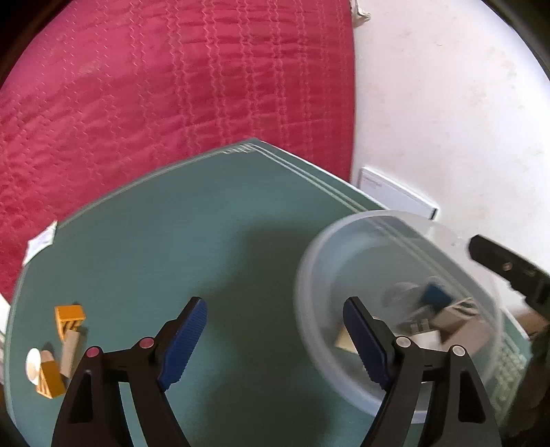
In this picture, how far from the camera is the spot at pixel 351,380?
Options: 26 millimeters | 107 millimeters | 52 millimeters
107 millimeters
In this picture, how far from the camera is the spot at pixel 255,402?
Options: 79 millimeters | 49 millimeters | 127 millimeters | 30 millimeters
127 millimeters
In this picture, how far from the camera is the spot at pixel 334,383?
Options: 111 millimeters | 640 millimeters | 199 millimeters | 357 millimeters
111 millimeters
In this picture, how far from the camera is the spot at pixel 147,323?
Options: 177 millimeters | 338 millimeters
177 millimeters
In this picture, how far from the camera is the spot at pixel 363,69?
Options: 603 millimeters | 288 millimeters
603 millimeters
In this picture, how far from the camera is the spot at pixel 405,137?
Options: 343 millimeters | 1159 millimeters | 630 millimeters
630 millimeters
